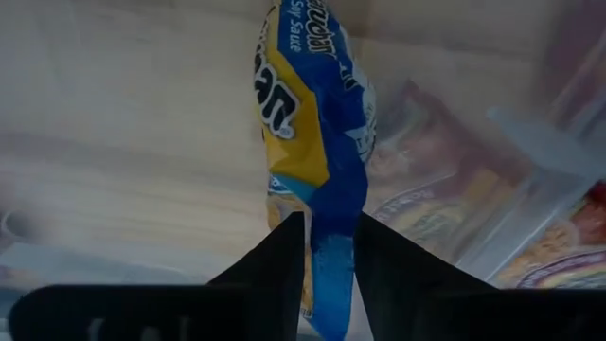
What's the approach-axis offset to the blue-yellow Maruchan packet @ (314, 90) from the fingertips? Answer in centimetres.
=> 0.5 cm
